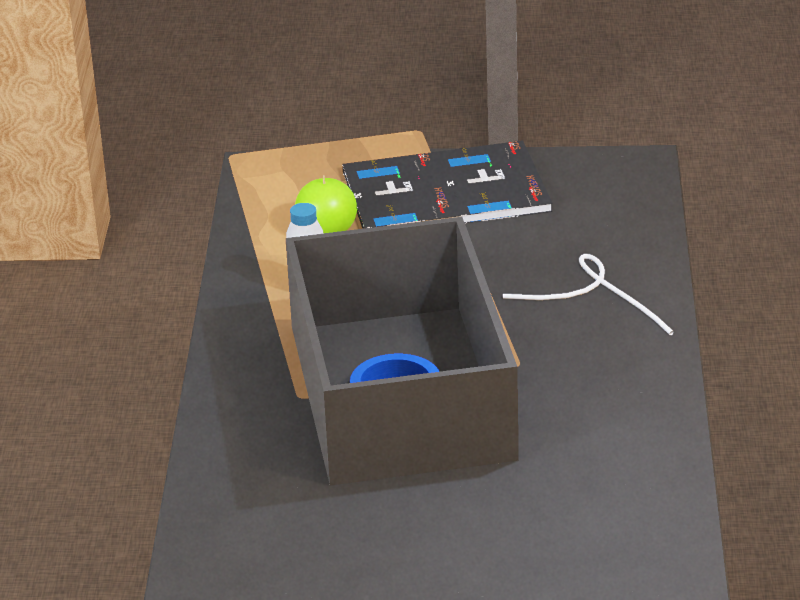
Operator: What is the Euclidean distance between pixel (359, 418) and pixel (337, 174)?
A: 2.1 feet B: 4.5 feet
Robot: A
Operator: What is the Euclidean distance between pixel (313, 136) and the book @ (448, 186)?
A: 8.2 feet B: 5.6 feet
Robot: B
Operator: What is the Euclidean distance between pixel (654, 89) and pixel (567, 498)?
A: 15.2 feet B: 57.7 feet C: 7.8 feet D: 29.6 feet
Robot: C
